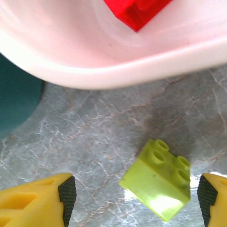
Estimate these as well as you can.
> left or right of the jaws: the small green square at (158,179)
It's right for the small green square at (158,179).
